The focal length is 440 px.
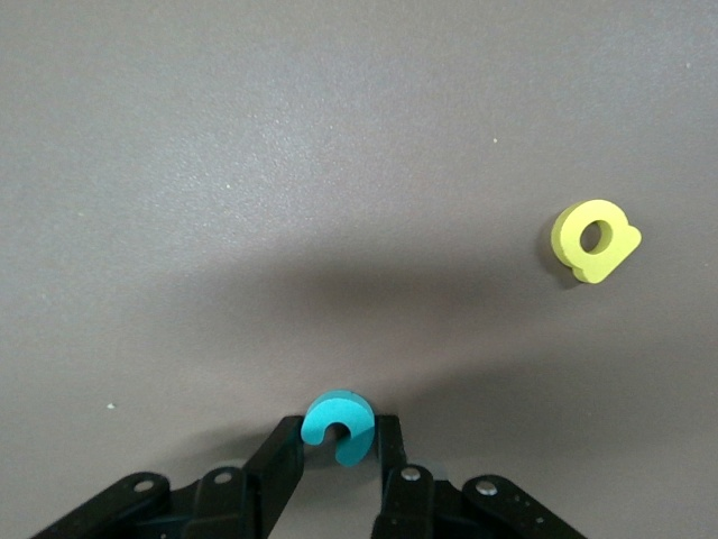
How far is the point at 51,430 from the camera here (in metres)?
0.149

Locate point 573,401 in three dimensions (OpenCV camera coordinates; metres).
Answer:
(0.078, 0.047, 0.159)

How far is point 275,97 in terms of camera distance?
142 mm

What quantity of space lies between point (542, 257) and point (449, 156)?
4.8 centimetres

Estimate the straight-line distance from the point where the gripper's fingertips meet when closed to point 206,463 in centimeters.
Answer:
4.6

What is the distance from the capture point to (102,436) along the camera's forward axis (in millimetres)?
151

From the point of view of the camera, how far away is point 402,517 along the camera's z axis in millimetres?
92

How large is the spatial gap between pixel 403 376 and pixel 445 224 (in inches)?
2.19

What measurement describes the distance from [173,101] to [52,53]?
0.130 feet

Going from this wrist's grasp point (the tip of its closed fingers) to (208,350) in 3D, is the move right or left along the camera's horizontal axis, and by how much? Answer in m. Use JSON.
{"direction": "left", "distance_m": 0.043}

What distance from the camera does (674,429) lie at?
0.531ft

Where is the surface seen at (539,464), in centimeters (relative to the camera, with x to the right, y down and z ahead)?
(6.6, 7.1, 16.0)

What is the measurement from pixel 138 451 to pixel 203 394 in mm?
31

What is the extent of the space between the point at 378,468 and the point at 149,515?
0.080m

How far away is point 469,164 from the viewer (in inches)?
5.80

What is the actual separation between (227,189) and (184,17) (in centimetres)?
5.5

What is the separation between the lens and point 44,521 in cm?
15.3

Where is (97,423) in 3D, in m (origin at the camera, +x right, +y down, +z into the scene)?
(-0.092, 0.052, 0.150)

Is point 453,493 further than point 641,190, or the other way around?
point 641,190

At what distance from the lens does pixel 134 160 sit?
0.464 ft

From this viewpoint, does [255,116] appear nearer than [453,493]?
No

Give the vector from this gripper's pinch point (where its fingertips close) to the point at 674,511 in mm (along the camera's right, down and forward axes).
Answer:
(130, 28, 1)

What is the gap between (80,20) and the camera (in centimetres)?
13.6

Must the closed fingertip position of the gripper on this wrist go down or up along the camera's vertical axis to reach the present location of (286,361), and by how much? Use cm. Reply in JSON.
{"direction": "up", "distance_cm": 3.2}
